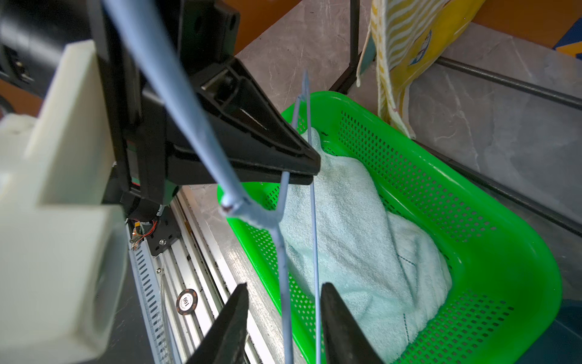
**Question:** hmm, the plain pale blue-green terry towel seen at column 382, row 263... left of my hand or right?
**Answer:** right

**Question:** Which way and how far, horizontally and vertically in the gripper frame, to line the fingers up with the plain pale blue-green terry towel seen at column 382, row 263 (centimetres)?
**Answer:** right 13.5 cm, down 13.9 cm

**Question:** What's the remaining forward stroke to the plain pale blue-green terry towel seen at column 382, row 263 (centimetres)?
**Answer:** 14.4 cm

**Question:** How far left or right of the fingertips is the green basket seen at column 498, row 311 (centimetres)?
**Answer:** right 22.0 cm

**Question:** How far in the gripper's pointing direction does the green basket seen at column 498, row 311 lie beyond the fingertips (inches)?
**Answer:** 2.8 in

